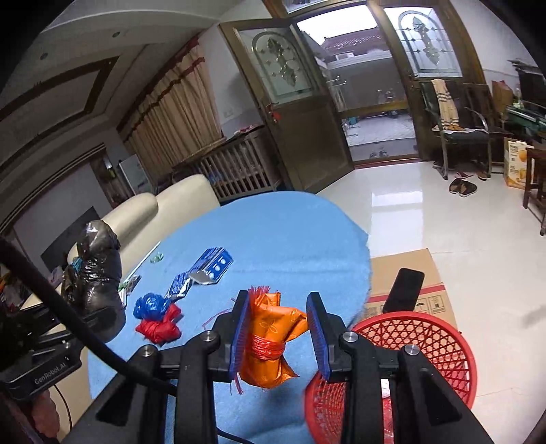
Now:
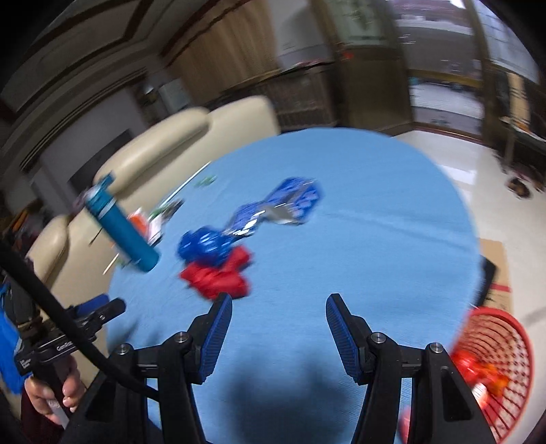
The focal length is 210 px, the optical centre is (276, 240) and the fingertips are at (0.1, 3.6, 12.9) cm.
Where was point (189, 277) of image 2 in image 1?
[141, 329]
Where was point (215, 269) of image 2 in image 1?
[157, 322]
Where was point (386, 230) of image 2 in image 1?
[276, 275]
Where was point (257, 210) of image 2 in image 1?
[187, 277]
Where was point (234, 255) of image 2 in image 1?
[169, 310]
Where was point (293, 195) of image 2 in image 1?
[208, 262]
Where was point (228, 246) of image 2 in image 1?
[166, 305]
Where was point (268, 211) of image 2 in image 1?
[193, 277]
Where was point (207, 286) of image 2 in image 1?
[151, 334]
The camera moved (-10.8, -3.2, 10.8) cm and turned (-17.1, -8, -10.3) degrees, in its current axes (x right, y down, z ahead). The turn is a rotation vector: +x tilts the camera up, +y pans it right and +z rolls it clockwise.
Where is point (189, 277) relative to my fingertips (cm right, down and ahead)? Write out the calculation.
Same point in image 1: (141, 329)
Lens distortion: too large to triangulate
Estimated depth ≈ 29.3 cm
Right of the camera ≈ -13.0 cm
Down from the camera ≈ 5.5 cm
From the fingertips = (right, down, depth) - fingertips = (-13.0, 5.5, 29.3) - (0.1, 3.6, 12.9) = (-13.1, 1.9, 16.4) cm
Between the fingers? no
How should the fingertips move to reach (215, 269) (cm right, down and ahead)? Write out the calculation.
Same point in image 1: (157, 322)
Lens distortion: too large to triangulate
Estimated depth ≈ 29.2 cm
Right of the camera ≈ -8.8 cm
Down from the camera ≈ 4.1 cm
From the fingertips = (right, down, depth) - fingertips = (-8.8, 4.1, 29.2) - (0.1, 3.6, 12.9) = (-8.9, 0.5, 16.3) cm
Between the fingers? no
